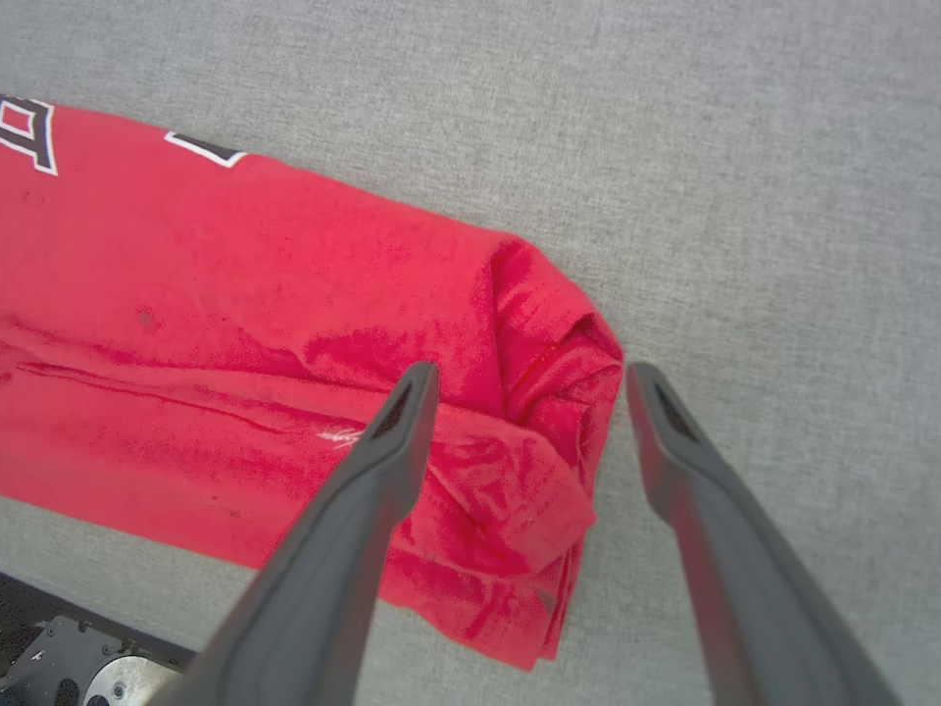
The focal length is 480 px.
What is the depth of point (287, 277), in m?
0.16
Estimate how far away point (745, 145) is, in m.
0.17
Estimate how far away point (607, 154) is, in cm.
17.0
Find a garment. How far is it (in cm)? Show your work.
Position in the image: (177, 302)
Edge pixels: (172, 544), (290, 168)
Span in pixels = √((290 - 172)² + (544 - 168)²) = 394 px
Actual span ≈ 14.1 cm
Depth = focal length · actual span / span in pixels = 480 · 14.1 / 394 = 17.2 cm
